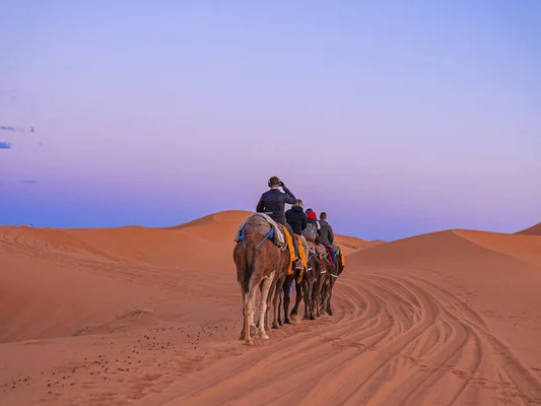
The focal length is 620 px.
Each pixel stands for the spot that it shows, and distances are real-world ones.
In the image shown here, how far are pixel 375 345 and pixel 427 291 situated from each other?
11.1m

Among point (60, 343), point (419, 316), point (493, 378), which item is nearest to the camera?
point (493, 378)

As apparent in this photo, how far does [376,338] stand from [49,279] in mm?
13554

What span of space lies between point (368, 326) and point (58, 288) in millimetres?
11209

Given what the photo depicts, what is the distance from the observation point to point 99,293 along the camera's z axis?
20.4 metres

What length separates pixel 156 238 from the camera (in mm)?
48711

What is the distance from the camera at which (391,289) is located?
22.2 metres

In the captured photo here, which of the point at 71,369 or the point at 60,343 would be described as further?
the point at 60,343

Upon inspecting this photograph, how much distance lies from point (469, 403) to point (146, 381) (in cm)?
403

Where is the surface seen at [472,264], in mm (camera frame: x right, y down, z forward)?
(8845, 2691, 27117)

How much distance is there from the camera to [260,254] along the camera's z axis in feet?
37.5

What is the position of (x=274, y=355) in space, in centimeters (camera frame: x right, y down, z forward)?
(6, 236, 957)

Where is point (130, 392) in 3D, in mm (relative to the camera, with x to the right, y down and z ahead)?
(-1648, 2227, 7280)

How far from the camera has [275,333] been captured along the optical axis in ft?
41.0

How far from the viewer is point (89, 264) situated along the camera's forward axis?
90.2ft

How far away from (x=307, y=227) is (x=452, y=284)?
378 inches

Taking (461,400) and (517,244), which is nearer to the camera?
(461,400)

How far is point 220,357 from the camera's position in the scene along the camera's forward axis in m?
9.38

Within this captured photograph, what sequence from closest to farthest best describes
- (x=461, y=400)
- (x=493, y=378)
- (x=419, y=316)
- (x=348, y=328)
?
(x=461, y=400) → (x=493, y=378) → (x=348, y=328) → (x=419, y=316)

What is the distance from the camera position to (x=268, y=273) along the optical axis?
12.0 metres

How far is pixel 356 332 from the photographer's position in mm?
12822

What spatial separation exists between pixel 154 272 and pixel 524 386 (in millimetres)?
22538
